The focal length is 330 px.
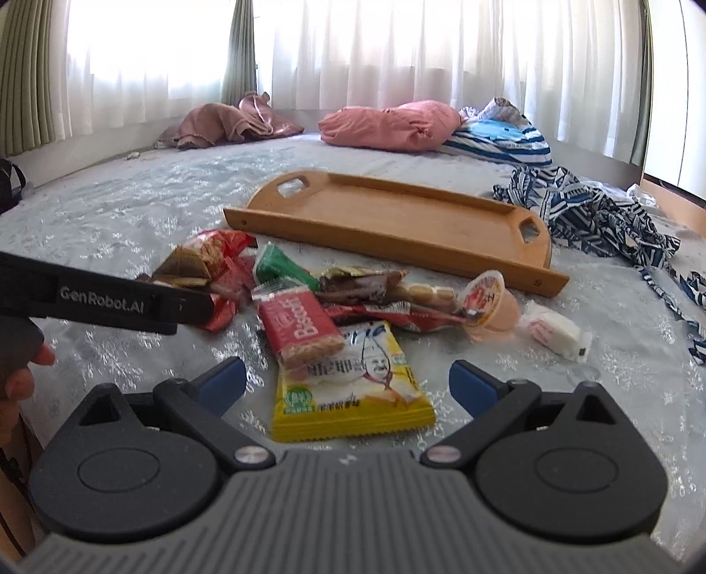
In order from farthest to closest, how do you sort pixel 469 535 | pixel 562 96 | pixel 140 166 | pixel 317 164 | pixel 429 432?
pixel 562 96 → pixel 140 166 → pixel 317 164 → pixel 429 432 → pixel 469 535

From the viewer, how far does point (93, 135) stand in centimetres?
95.0

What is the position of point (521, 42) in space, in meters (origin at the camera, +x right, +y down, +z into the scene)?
(0.870, -1.212, 1.166)

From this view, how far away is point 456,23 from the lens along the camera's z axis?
48.40 inches

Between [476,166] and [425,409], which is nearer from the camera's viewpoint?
[425,409]

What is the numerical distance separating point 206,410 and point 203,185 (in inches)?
22.41

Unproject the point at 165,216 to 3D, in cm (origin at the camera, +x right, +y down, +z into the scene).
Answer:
(-25.5, -9.1, 39.9)

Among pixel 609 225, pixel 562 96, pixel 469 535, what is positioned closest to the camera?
pixel 469 535

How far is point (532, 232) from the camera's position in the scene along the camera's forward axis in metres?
0.398

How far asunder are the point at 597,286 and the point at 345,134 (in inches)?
40.52

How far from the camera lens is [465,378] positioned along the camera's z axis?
11.4 cm

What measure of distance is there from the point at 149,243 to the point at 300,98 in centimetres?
167.9

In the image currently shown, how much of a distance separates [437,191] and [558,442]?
49.9 centimetres

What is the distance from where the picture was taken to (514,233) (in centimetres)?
40.0

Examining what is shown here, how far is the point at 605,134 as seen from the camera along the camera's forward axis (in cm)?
120.6

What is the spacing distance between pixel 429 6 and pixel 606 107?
3.483 feet

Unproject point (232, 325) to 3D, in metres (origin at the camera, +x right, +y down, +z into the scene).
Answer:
(-0.079, 0.029, 0.211)

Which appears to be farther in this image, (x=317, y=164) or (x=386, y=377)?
(x=317, y=164)

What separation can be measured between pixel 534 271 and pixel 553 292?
0.030m

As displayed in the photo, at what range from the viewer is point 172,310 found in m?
0.137

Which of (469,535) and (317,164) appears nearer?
(469,535)

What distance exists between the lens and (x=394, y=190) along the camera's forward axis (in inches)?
20.80

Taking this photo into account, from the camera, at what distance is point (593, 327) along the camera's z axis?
0.752 feet
